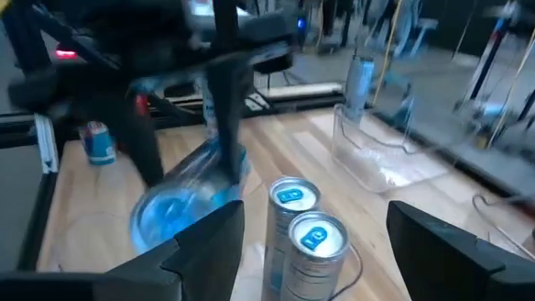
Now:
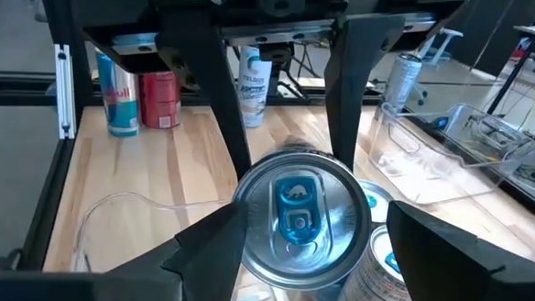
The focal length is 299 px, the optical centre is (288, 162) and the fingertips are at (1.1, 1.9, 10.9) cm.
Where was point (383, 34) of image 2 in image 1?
[232, 72]
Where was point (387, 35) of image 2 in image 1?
[237, 71]
